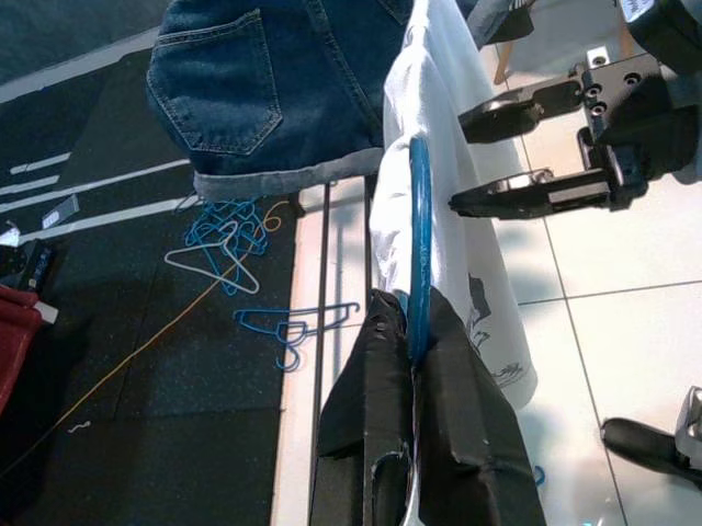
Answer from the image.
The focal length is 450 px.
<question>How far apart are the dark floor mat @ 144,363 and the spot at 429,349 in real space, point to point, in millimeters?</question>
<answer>1251mm</answer>
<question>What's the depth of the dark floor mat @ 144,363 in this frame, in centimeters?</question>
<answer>115.9cm</answer>
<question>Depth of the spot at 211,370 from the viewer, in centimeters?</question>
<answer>109.5cm</answer>
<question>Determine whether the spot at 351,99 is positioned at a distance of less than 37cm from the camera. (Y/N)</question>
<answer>N</answer>
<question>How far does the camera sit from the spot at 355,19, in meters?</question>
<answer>0.483m</answer>
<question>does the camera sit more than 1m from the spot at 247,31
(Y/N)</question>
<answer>N</answer>
